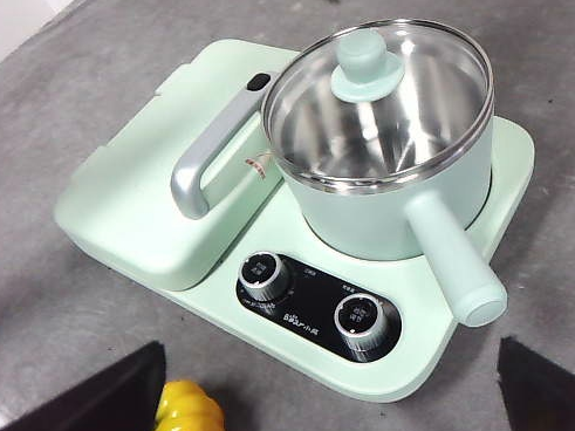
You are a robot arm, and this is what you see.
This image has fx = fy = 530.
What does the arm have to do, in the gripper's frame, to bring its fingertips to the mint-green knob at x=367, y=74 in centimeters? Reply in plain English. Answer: 2 centimeters right, 4 centimeters up and 24 centimeters forward to reach the mint-green knob at x=367, y=74.
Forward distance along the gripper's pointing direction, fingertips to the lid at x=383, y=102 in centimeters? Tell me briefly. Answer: 25 centimeters ahead.
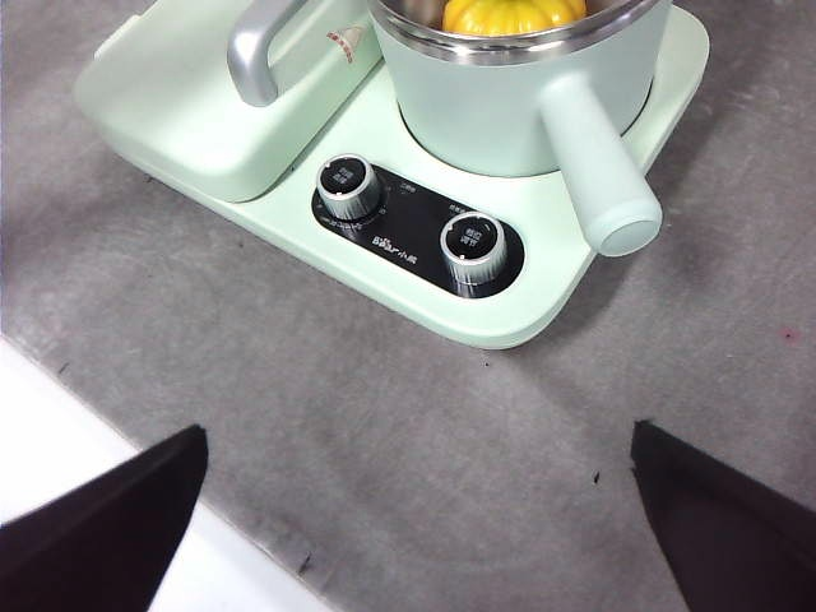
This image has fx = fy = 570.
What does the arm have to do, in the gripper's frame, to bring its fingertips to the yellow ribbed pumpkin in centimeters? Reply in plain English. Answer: 3 centimeters right, 10 centimeters up and 25 centimeters forward to reach the yellow ribbed pumpkin.
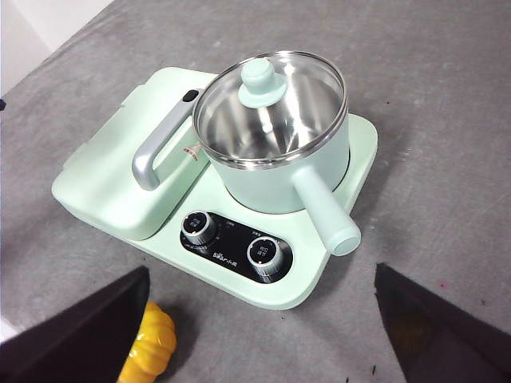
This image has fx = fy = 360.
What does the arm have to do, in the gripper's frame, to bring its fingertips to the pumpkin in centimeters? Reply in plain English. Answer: 10 centimeters left, 19 centimeters down and 17 centimeters forward to reach the pumpkin.
